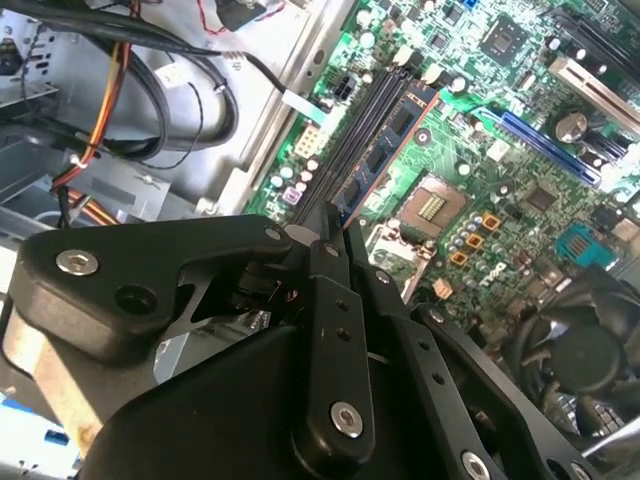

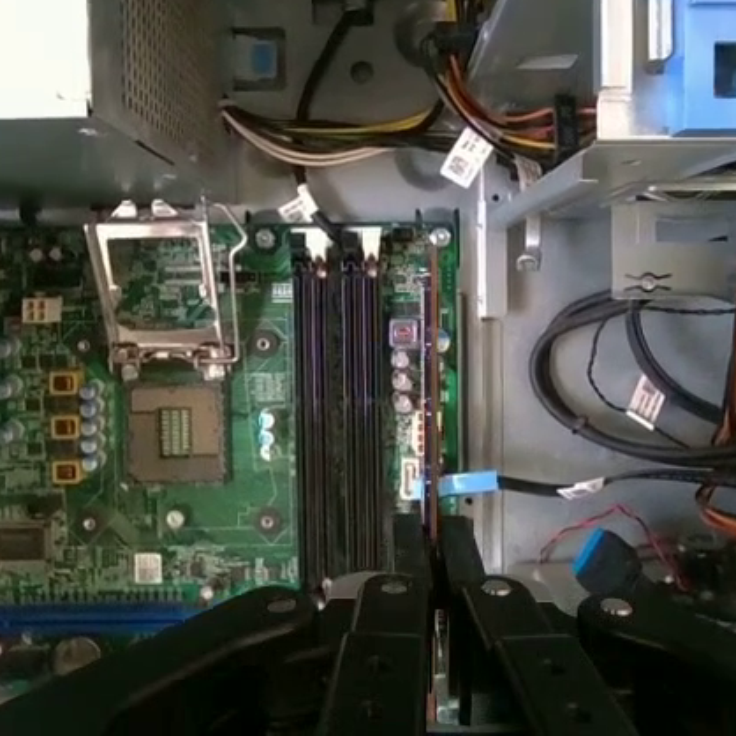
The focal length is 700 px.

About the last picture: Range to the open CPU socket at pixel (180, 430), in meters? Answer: 0.289 metres
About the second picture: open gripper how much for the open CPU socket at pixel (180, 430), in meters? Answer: 0.039 metres
